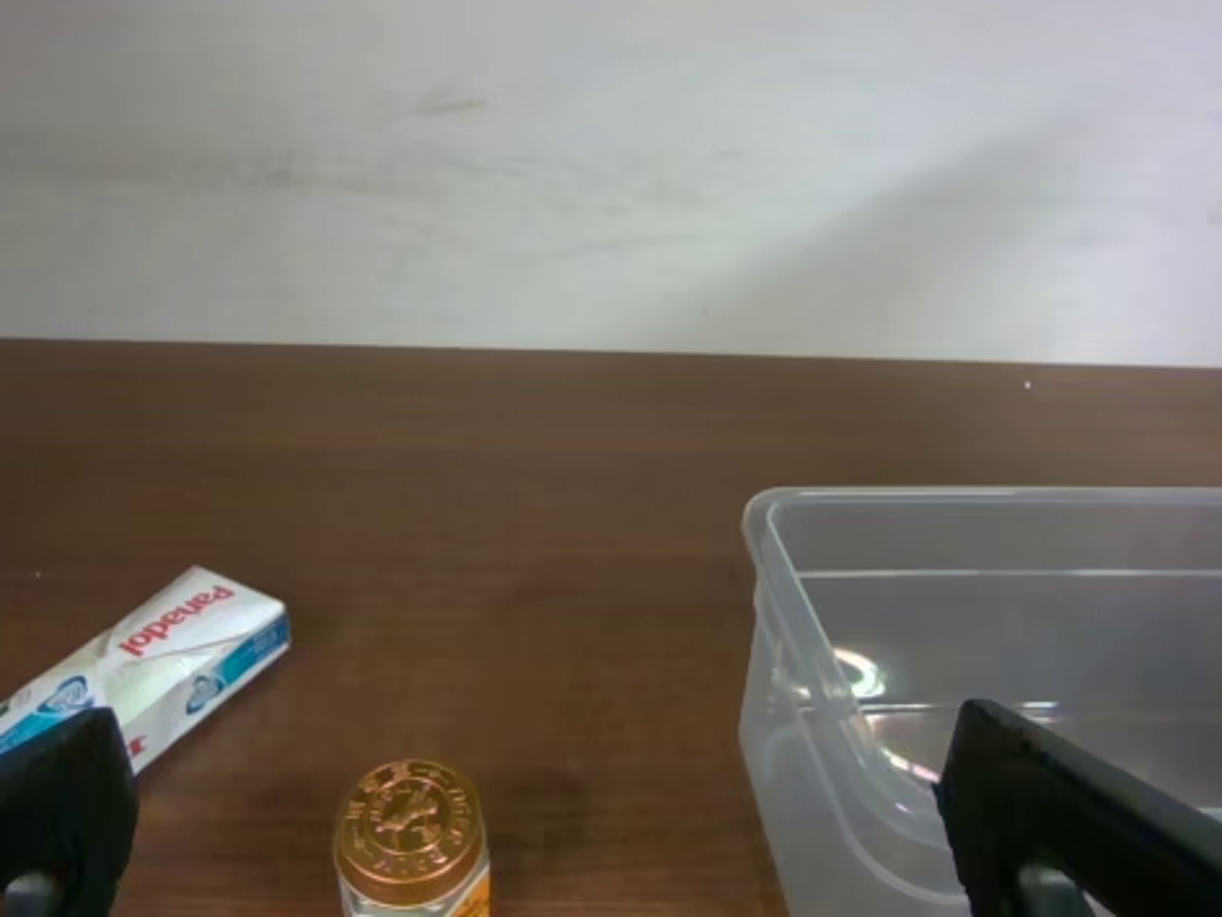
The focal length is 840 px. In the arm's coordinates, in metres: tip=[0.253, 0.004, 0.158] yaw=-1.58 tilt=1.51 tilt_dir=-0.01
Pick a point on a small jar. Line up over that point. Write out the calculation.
Small jar: pixel (415, 869)
Where the gripper would land: below the picture
Error right in the picture: about -0.028 m
Error up in the picture: about 0.068 m
Picture right, in the arm's axes = (cos(yaw), sin(yaw)) = (cos(-1.58), sin(-1.58)) = (-0.009, -1.000)
Picture up, in the arm's axes = (-sin(yaw), cos(yaw)) = (1.000, -0.009)
Move = error right * picture right + error up * picture up = -0.028 * (-0.009, -1.000) + 0.068 * (1.000, -0.009) = (0.068, 0.027) m
New position = tip + move = (0.253, 0.004) + (0.068, 0.027) = (0.321, 0.031) m
Length of the move = sqrt(0.068^2 + 0.027^2) = 0.073 m
Lined up before moving (within 0.02 m)? 0.073 >= 0.02, so no
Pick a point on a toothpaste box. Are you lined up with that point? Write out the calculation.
Toothpaste box: pixel (195, 643)
Where the gripper would land: below the picture
Error right in the picture: about -0.125 m
Error up in the picture: about 0.170 m
Picture right, in the arm's axes = (cos(yaw), sin(yaw)) = (cos(-1.58), sin(-1.58)) = (-0.009, -1.000)
Picture up, in the arm's axes = (-sin(yaw), cos(yaw)) = (1.000, -0.009)
Move = error right * picture right + error up * picture up = -0.125 * (-0.009, -1.000) + 0.170 * (1.000, -0.009) = (0.171, 0.123) m
New position = tip + move = (0.253, 0.004) + (0.171, 0.123) = (0.424, 0.127) m
Length of the move = sqrt(0.171^2 + 0.123^2) = 0.211 m
Lined up (within 0.02 m)? 0.211 >= 0.02, so no
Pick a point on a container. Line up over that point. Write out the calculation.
Container: pixel (1150, 615)
Where the gripper would land: below the picture
Error right in the picture: about 0.232 m
Error up in the picture: about 0.178 m
Picture right, in the arm's axes = (cos(yaw), sin(yaw)) = (cos(-1.58), sin(-1.58)) = (-0.009, -1.000)
Picture up, in the arm's axes = (-sin(yaw), cos(yaw)) = (1.000, -0.009)
Move = error right * picture right + error up * picture up = 0.232 * (-0.009, -1.000) + 0.178 * (1.000, -0.009) = (0.176, -0.234) m
New position = tip + move = (0.253, 0.004) + (0.176, -0.234) = (0.429, -0.230) m
Length of the move = sqrt(0.176^2 + (-0.234)^2) = 0.293 m
Lined up before moving (within 0.02 m)? 0.293 >= 0.02, so no
